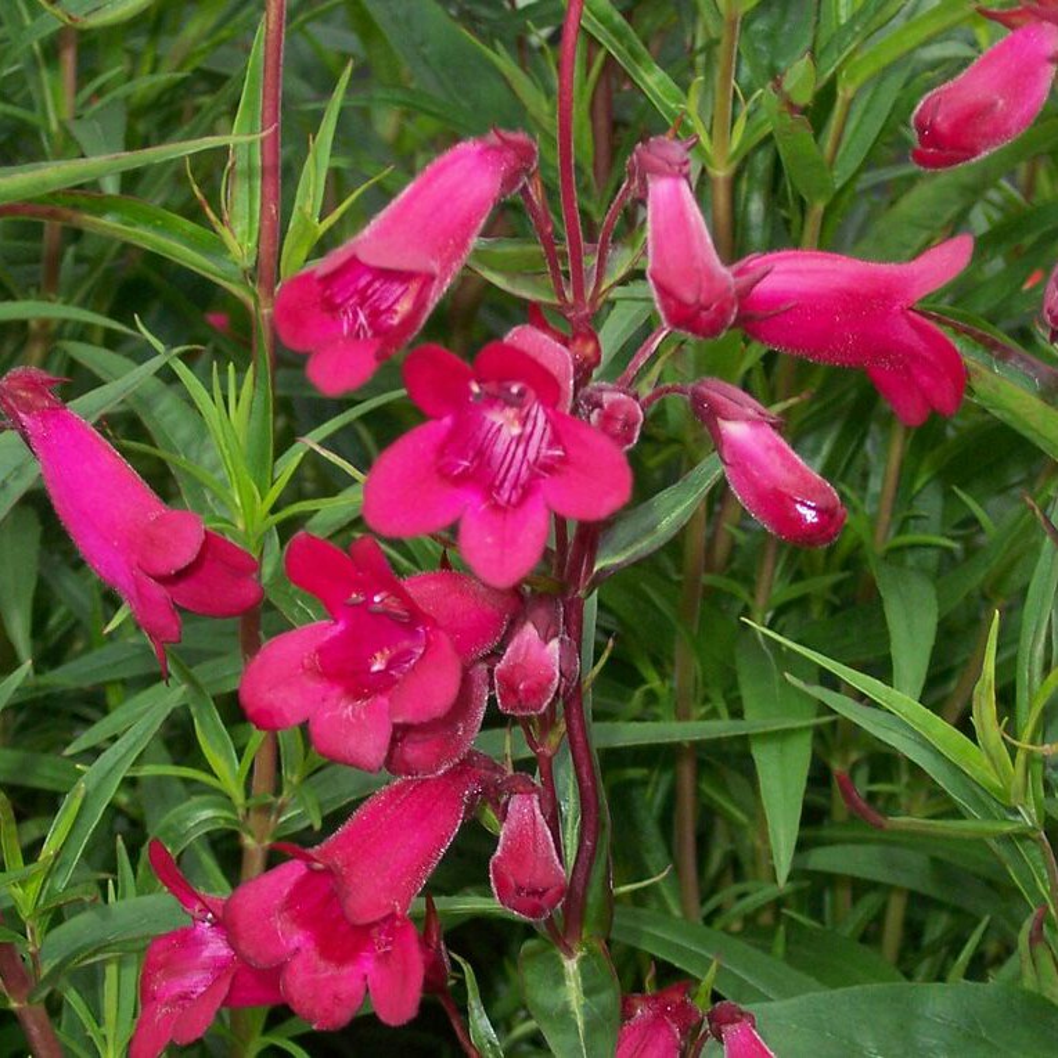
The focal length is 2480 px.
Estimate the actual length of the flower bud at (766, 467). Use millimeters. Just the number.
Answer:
29
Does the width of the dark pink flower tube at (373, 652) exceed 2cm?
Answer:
yes
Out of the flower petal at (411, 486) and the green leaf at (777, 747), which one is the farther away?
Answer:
green leaf
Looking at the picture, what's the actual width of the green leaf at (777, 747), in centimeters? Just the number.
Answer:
1.2
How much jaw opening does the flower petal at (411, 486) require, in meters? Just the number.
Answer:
0.015
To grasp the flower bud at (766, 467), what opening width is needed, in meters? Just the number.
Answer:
0.010
